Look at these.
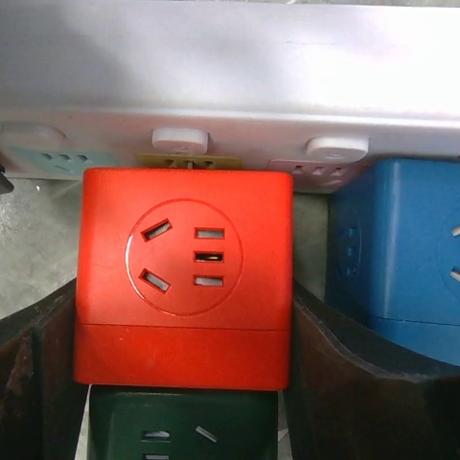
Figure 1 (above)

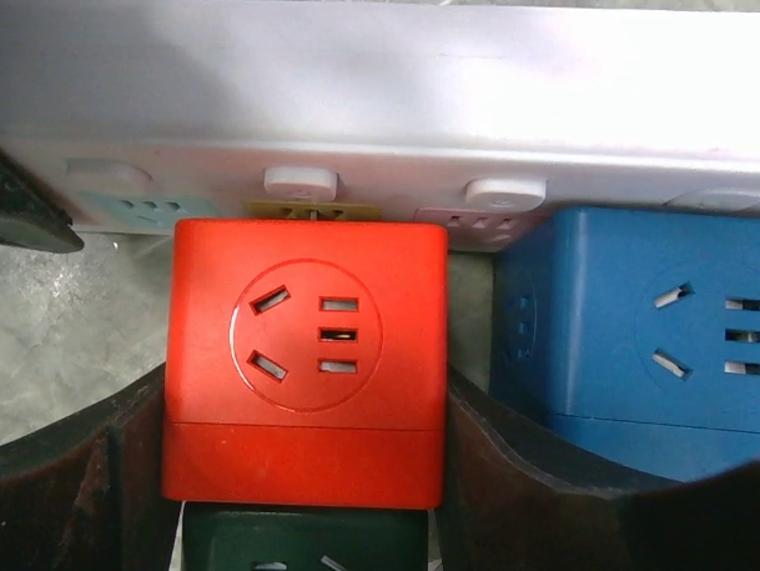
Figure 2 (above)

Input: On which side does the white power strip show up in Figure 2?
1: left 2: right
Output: 2
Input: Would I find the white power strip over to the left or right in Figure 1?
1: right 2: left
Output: 1
